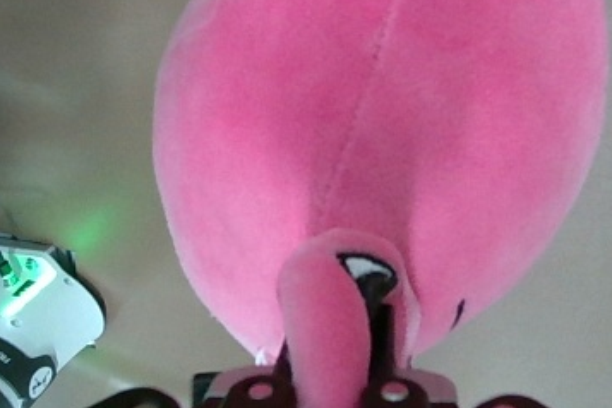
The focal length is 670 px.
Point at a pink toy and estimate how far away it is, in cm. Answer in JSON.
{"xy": [383, 88], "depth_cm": 15.9}
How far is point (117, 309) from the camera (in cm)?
85.4
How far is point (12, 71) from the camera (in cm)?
68.0
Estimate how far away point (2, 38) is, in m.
0.66
